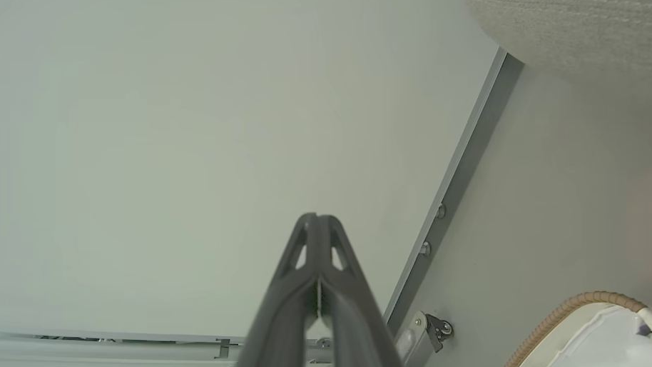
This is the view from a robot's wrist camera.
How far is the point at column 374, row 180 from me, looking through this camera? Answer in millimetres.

720 millimetres

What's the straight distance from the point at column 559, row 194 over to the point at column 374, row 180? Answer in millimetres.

312 millimetres

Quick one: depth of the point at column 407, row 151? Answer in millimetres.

700 millimetres

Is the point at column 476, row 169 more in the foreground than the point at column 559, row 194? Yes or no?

No

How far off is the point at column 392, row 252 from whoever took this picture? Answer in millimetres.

820 millimetres

